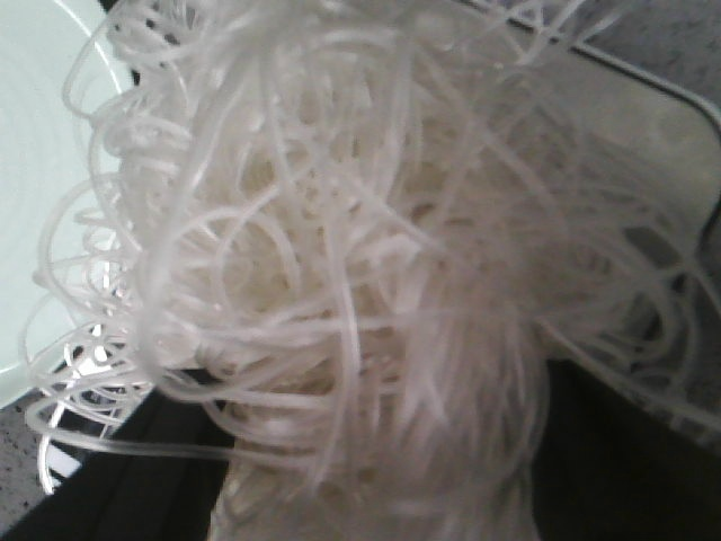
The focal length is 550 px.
Q: Tell me how far into the scene pixel (196, 335) sits, measured from the camera.
a. 16.4 cm b. 10.2 cm
A: b
Q: How far off is pixel (602, 504) from whoever took this picture?
a. 9.0 cm b. 15.1 cm
A: a
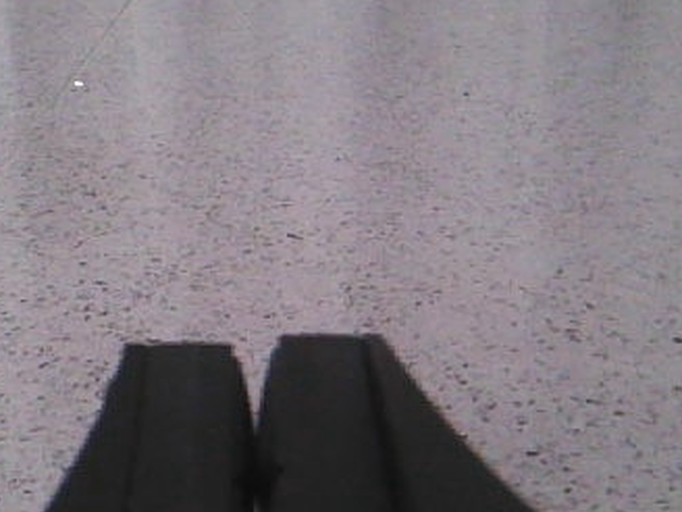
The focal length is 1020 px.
Q: Tell me how far into the scene pixel (179, 282) sits, measured from the camera.
a. 33.8 cm b. 71.7 cm
A: a
Q: How far off is pixel (152, 184) from whoever took this picture?
a. 40.2 cm b. 19.3 cm
A: a
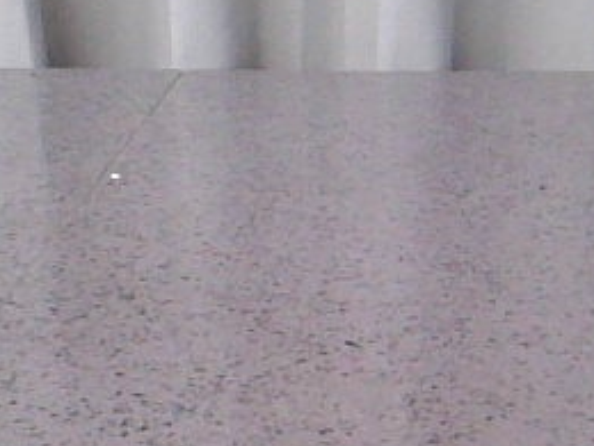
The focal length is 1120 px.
Q: Tell me how far into the scene pixel (419, 257) sits, measured from the camera.
a. 43.0 cm b. 147.3 cm c. 97.8 cm d. 64.9 cm
A: a
Q: How far off is pixel (474, 348) from whoever took this picture?
a. 246.2 cm b. 36.2 cm c. 129.9 cm d. 68.6 cm
A: b
